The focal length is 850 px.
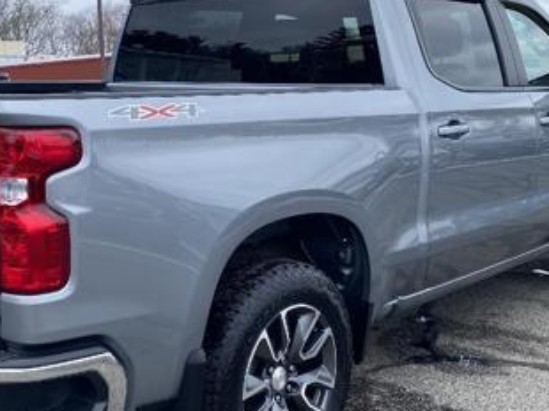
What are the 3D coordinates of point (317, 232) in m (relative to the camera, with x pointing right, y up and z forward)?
(0.17, -0.11, 3.46)

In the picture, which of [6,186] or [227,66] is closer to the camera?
[6,186]

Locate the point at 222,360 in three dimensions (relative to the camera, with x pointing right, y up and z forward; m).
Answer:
(-0.17, -0.50, 2.73)

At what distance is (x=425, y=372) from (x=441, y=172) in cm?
111

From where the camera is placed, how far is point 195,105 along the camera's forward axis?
2.65 metres

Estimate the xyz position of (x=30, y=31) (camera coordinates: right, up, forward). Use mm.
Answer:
(-19361, 13904, 66141)

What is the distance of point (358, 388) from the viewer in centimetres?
412

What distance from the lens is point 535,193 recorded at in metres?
4.64

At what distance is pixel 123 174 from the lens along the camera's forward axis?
7.76ft

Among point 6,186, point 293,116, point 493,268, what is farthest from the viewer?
point 493,268

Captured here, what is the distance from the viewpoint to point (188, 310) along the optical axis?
2.59 metres

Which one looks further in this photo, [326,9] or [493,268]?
[493,268]

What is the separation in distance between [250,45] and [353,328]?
140 centimetres

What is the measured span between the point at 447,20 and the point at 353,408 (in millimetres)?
1853

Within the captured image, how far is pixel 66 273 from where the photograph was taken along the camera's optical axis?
88.6 inches

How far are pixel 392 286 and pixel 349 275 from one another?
23 cm

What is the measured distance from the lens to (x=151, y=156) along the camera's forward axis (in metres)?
2.46

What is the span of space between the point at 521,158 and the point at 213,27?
1.69 m

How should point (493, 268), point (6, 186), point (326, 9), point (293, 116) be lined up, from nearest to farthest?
point (6, 186) < point (293, 116) < point (326, 9) < point (493, 268)

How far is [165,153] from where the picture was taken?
8.22 ft

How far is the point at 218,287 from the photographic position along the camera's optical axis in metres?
2.87

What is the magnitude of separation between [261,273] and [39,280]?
0.94 meters
